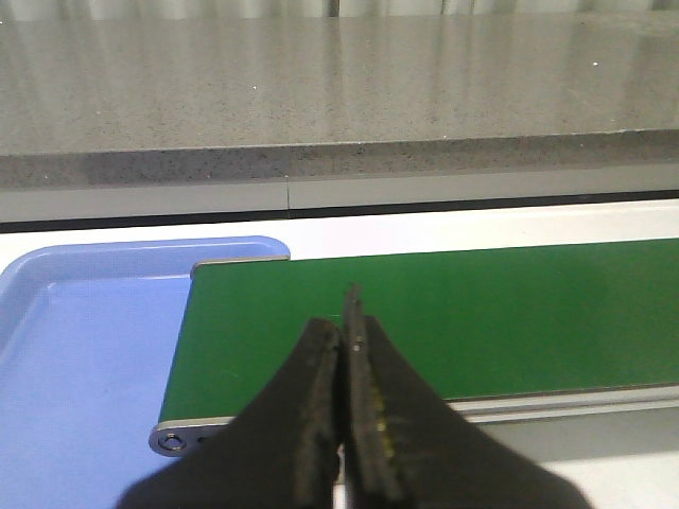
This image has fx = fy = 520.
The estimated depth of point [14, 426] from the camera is thirty-seven centimetres.
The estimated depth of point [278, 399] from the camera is eight centimetres.
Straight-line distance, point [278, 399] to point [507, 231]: fifty-five centimetres.
